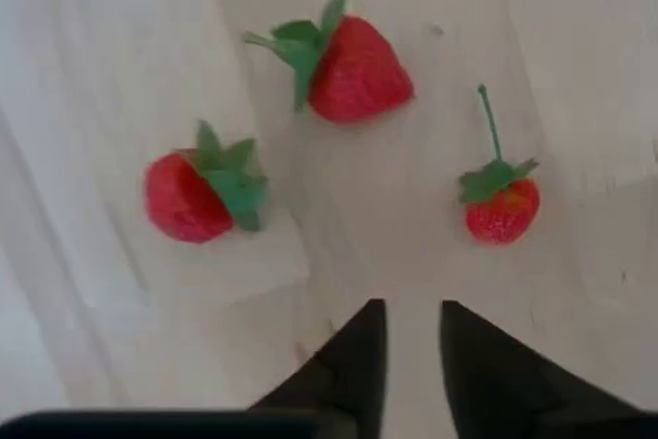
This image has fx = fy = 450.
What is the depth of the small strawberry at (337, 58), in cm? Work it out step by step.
Actual size ≈ 3.0 cm
Endpoints: (295, 91), (376, 29)
Size in pixels = √((376 − 295)² + (91 − 29)²) = 102 px
Depth = focal length × actual size / size in pixels = 450 × 3.0 / 102 = 13.2 cm
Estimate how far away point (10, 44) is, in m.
0.16
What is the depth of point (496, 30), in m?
0.15
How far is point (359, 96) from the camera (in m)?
0.13
